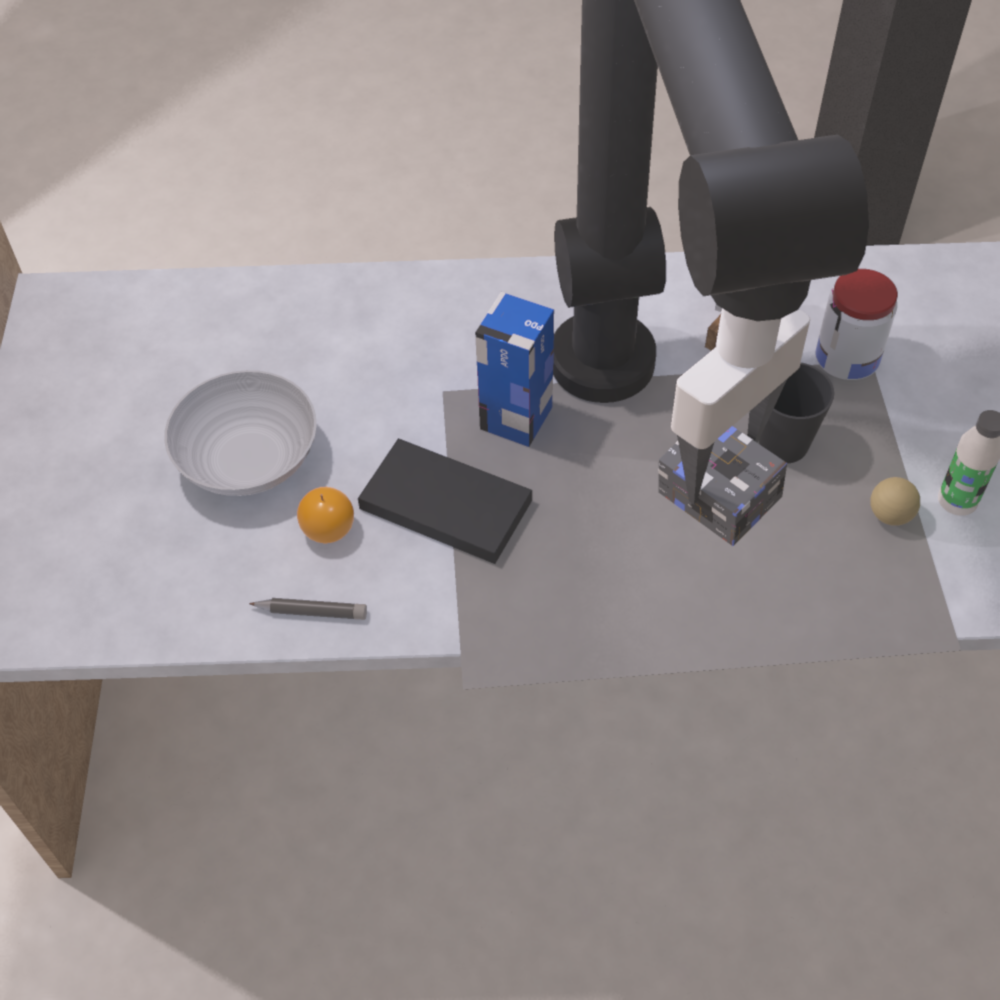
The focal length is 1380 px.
**Hey, which is nearer the camera, the box located at x=727, y=485 or the bottle located at x=972, y=466?**
The box is the nearer one.

**I'm wondering whether the jar located at x=856, y=324 is less wide than 0.1 m. Reply YES or NO.**
YES.

**Could you estimate how far the jar located at x=856, y=324 is from the camera?**
Looks like 1.67 m.

